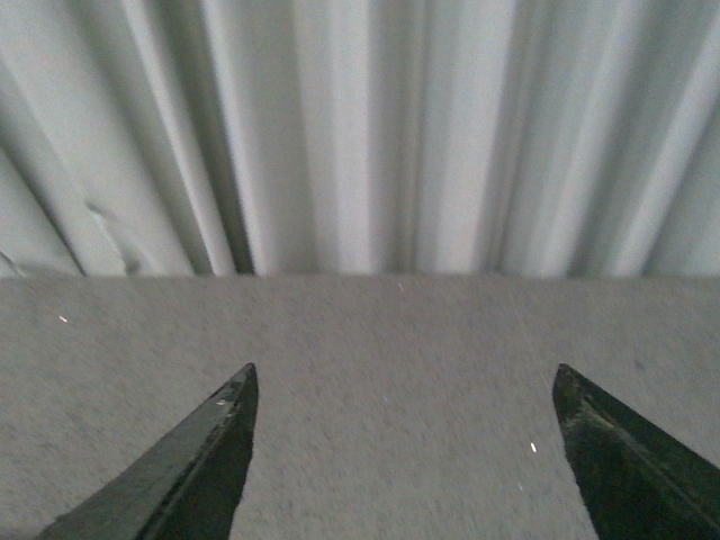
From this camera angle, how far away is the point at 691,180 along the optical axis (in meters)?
0.531

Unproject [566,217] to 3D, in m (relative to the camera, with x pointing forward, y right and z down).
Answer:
(0.544, 0.251, -0.070)

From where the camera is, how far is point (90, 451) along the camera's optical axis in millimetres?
389

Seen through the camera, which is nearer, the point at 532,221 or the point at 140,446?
the point at 140,446

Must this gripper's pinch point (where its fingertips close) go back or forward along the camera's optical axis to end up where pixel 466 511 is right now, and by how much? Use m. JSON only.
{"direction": "forward", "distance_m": 0.243}

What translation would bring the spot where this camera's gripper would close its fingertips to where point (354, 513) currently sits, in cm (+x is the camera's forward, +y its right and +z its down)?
(24.3, -1.2, 16.1)

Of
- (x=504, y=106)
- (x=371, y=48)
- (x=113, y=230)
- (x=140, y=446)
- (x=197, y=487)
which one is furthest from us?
(x=113, y=230)

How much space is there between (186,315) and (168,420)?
146 millimetres

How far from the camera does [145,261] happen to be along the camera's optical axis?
58.7cm

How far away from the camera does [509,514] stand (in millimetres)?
340

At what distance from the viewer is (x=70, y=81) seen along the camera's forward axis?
43.3cm

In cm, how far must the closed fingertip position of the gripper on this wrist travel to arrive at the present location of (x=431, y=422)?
33.1

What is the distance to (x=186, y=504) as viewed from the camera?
2.63 inches

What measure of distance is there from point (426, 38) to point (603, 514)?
0.485 m

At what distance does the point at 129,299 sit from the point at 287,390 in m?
0.257

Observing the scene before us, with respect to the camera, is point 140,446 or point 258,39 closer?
point 140,446

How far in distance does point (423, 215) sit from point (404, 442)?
1.007 ft

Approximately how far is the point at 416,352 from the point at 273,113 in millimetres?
304

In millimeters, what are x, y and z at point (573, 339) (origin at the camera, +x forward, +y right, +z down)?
(487, 232, 70)

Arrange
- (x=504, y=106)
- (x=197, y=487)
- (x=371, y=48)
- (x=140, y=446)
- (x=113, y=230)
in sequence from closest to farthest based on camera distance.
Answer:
(x=197, y=487) → (x=140, y=446) → (x=371, y=48) → (x=504, y=106) → (x=113, y=230)

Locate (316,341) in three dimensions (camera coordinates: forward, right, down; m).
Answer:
(0.493, -0.048, 0.072)

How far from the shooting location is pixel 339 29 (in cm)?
43.9

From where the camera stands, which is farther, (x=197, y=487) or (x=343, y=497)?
(x=343, y=497)

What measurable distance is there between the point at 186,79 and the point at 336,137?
0.556 ft

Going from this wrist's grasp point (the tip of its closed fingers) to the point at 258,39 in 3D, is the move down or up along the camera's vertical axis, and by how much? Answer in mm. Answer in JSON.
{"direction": "up", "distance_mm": 256}

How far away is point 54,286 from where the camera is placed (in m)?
0.575

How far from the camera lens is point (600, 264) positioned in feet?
1.987
